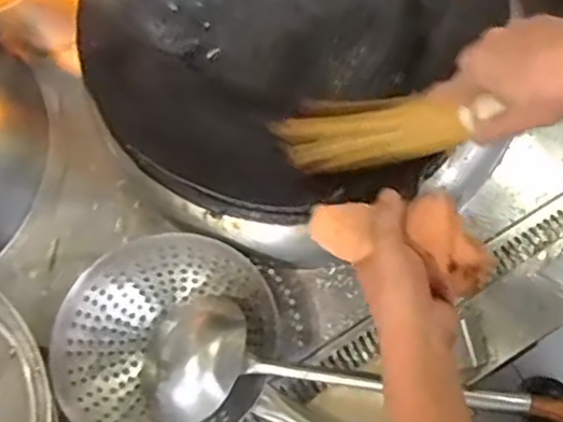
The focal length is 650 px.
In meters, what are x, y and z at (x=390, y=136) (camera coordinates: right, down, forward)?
(0.099, -0.068, 0.574)

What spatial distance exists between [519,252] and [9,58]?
698 millimetres

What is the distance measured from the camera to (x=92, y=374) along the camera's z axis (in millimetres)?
762

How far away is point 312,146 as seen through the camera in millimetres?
629

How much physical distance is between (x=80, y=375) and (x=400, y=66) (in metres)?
0.484

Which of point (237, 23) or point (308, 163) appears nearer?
point (308, 163)

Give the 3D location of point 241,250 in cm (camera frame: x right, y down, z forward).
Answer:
(-3.9, 4.4, 76.1)

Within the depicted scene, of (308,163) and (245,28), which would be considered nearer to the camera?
(308,163)

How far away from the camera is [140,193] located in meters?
0.837

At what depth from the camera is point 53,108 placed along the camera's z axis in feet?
3.100

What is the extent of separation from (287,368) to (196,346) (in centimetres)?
10.2

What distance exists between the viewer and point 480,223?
2.532 ft

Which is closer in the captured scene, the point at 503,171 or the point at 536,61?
the point at 536,61

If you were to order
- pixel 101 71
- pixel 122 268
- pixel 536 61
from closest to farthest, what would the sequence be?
pixel 536 61
pixel 101 71
pixel 122 268

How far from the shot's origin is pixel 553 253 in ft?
2.263

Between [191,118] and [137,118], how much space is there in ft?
0.175

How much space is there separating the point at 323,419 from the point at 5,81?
23.45 inches

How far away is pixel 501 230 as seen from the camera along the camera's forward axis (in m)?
0.769

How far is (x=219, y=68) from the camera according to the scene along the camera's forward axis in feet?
2.487

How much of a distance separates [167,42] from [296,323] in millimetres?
355

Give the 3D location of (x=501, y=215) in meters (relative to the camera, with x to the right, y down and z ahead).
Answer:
(0.275, 0.006, 0.774)

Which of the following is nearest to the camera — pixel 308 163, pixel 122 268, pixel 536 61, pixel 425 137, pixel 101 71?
pixel 536 61

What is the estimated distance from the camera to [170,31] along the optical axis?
0.761 metres
